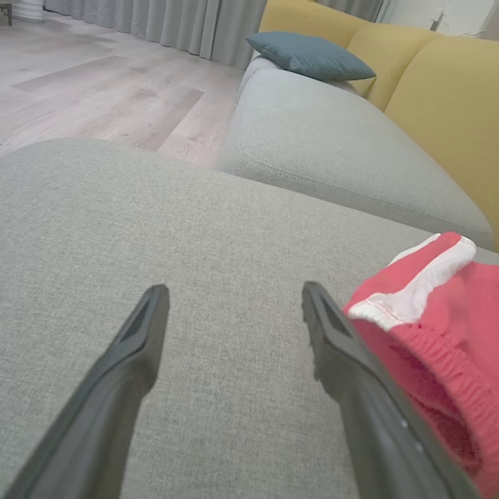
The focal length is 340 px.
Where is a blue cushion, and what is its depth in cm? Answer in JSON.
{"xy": [310, 56], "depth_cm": 147.3}
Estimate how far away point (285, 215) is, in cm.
36.2
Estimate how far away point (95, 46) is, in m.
2.43
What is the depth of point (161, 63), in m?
2.58
